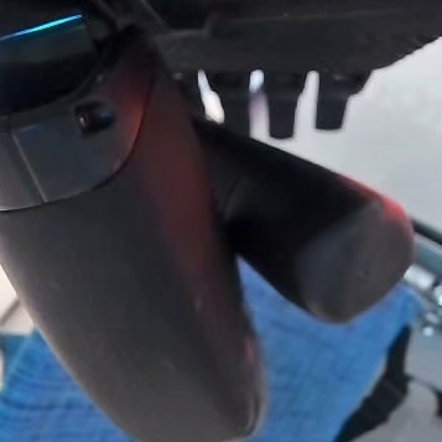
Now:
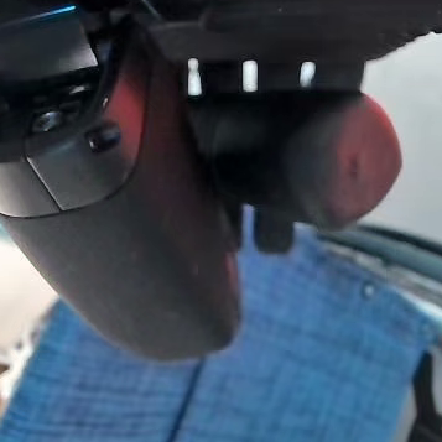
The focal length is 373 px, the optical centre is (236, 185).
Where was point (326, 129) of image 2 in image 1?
moved
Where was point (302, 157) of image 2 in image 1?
moved
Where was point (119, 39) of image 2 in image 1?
on the gripper
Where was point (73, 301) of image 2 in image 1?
on the gripper
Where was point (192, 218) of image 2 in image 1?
on the gripper
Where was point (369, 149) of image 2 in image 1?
moved
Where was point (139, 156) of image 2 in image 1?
on the gripper
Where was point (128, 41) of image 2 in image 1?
on the gripper
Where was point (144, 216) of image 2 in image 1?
on the gripper
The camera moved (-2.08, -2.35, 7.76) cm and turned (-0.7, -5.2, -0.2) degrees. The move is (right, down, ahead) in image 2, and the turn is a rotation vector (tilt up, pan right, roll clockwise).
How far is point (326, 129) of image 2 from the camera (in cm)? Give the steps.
Same point in image 1: it moved, so can't triangulate
Depth by eye: about 8.1 cm
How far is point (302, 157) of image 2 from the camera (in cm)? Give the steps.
Same point in image 1: it moved, so can't triangulate
Depth by eye: about 8.1 cm
